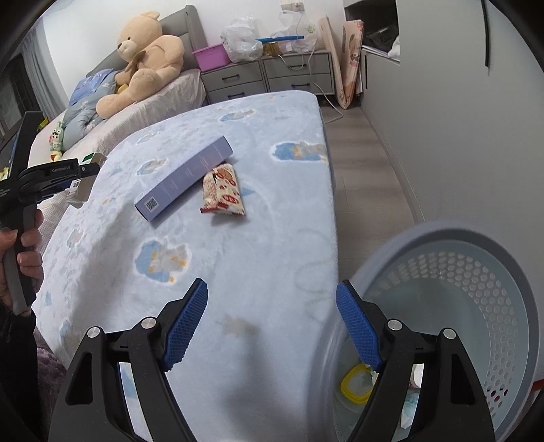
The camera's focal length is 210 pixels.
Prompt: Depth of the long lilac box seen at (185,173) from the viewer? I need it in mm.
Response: 244

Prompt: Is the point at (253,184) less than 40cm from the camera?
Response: yep

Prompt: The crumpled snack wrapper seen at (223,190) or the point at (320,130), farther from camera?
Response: point at (320,130)

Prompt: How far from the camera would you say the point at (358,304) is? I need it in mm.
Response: 89

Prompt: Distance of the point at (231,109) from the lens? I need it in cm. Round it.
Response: 44

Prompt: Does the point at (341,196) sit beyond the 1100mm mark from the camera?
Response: nope

